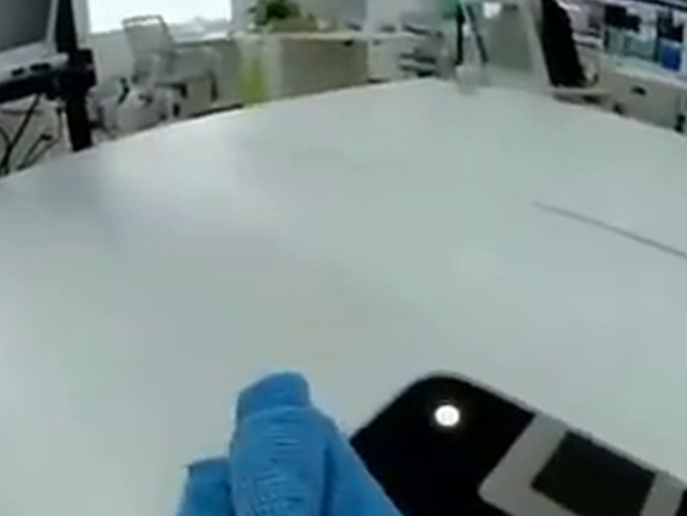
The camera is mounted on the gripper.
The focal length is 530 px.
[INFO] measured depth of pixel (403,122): 63.7 centimetres.
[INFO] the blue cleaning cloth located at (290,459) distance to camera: 12.1 centimetres.
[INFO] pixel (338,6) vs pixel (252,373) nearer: Pixel (252,373).
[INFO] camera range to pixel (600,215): 37.4 centimetres.
